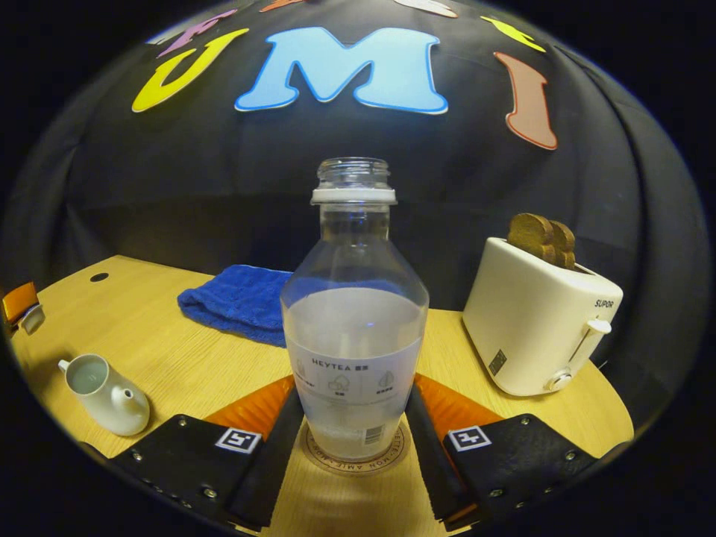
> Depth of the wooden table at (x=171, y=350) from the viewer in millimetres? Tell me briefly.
About 199mm.
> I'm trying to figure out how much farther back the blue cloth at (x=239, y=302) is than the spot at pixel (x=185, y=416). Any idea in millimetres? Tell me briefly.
Approximately 221mm.
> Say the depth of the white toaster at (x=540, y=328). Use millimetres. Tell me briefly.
159mm.
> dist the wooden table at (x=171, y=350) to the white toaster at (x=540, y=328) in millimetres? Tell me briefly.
approx 391mm
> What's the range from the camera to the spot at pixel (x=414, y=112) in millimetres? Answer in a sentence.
I'd estimate 286mm.
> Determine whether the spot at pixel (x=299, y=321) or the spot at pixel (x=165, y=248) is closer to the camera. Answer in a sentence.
Pretty sure it's the spot at pixel (x=299, y=321).
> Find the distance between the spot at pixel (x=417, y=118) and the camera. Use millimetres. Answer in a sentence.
It's 289mm away.
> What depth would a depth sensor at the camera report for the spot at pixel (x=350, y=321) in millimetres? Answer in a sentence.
It's roughly 72mm from the lens.
